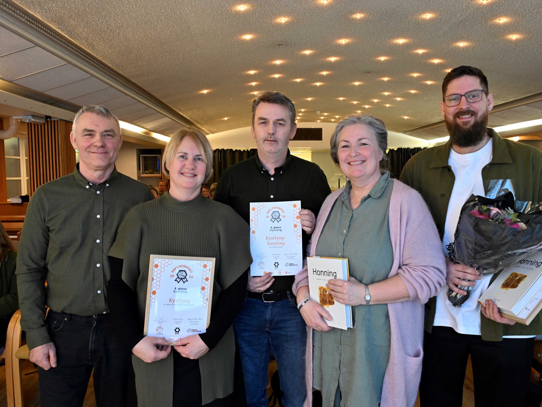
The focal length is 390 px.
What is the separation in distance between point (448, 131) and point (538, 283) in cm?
88

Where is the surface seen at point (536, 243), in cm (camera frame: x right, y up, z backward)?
(106, -16, -155)

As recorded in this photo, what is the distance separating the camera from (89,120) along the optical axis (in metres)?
2.03

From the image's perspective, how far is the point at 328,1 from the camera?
4.80m

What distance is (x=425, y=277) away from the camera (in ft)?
5.27

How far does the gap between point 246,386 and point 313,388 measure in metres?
0.41

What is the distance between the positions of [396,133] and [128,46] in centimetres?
1346

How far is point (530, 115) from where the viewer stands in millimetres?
10028

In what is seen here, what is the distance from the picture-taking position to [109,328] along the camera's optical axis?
201cm

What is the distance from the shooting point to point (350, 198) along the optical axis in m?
1.93

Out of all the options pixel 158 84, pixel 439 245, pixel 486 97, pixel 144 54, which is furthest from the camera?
pixel 158 84

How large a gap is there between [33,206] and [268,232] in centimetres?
120

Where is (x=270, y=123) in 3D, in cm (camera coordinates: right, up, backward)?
(0, 44, -216)

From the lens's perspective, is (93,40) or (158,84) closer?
(93,40)

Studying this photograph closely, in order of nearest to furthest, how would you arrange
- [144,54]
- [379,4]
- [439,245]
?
[439,245]
[379,4]
[144,54]

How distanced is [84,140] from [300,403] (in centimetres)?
179

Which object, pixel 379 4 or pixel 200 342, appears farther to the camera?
pixel 379 4

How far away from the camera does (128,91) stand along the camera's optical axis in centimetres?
774

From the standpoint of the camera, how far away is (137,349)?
167 cm

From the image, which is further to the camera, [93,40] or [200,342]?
[93,40]

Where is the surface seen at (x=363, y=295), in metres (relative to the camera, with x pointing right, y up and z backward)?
(0.39, -0.39, -1.66)

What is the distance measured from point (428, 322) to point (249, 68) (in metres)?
6.77

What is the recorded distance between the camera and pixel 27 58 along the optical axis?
200 inches
